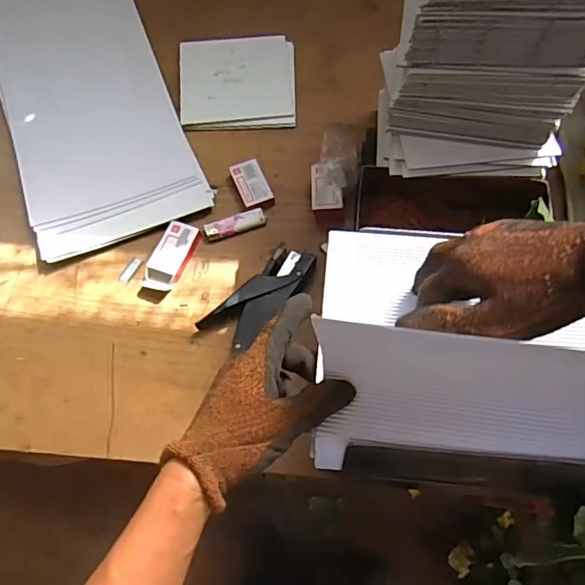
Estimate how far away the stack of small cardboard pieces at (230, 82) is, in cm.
73.1
